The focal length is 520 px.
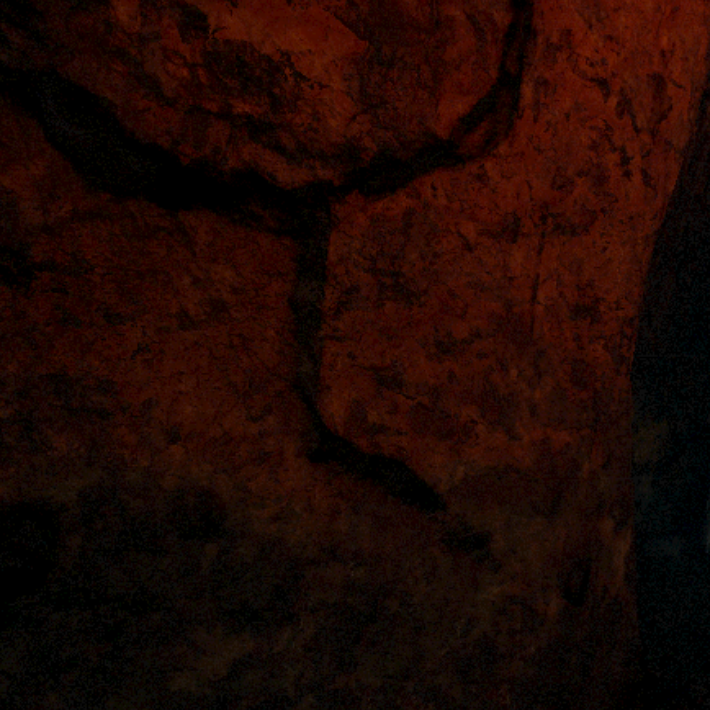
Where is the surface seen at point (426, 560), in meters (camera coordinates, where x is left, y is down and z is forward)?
(-0.18, 0.50, 1.30)

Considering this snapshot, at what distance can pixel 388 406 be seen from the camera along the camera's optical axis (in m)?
1.29

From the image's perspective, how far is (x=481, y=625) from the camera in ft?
4.29

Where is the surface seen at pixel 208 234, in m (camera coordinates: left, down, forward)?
(0.31, -0.26, 1.13)

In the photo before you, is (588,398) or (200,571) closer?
(200,571)

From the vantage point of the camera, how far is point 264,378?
120 cm

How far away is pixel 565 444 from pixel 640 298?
63cm

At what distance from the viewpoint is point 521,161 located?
4.42 ft

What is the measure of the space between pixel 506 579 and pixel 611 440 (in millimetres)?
542

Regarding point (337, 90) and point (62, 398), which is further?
point (337, 90)

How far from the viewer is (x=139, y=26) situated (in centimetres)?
98

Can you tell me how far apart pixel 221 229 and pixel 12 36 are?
18.5 inches

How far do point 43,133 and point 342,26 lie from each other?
0.64 m

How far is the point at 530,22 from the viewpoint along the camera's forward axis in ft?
4.13

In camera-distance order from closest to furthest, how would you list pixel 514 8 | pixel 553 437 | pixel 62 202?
pixel 62 202 < pixel 514 8 < pixel 553 437

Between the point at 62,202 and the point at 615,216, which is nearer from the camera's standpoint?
the point at 62,202

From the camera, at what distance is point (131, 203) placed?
105 centimetres

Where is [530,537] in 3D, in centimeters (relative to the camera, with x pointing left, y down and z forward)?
(-46, 47, 136)

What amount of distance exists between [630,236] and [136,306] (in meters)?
1.42

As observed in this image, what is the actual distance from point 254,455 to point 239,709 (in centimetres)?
56

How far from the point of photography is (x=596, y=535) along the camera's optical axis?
1.46 meters

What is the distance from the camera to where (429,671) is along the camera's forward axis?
1.29 m

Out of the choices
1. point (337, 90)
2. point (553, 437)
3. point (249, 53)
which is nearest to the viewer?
point (249, 53)
